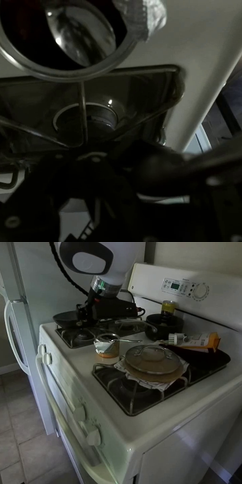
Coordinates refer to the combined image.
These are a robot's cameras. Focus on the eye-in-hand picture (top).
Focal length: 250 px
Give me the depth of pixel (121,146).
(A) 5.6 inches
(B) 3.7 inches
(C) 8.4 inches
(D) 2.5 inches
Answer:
A
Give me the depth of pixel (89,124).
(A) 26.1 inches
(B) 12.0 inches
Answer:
B
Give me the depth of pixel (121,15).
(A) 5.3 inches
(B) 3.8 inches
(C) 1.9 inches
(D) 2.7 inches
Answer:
A
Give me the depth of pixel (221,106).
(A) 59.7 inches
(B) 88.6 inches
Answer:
A
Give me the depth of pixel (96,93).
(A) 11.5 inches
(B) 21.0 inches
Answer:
A
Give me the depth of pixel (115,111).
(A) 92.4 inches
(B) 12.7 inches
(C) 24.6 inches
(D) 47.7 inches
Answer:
B
